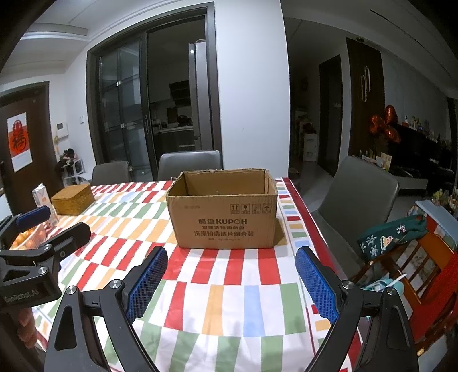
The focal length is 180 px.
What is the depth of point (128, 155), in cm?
172.5
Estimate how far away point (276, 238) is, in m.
0.438
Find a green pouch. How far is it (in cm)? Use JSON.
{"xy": [377, 240], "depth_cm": 43.1}
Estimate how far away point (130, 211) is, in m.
0.593
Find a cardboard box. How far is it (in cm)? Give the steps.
Location: (215, 208)
Edge pixels: (168, 209), (276, 208)
Span in pixels = √((276 − 168)² + (209 − 208)²) = 108 px
Physical span ≈ 22.6 cm
Depth = focal length × physical span ÷ span in pixels = 180 × 22.6 ÷ 108 = 37.7 cm
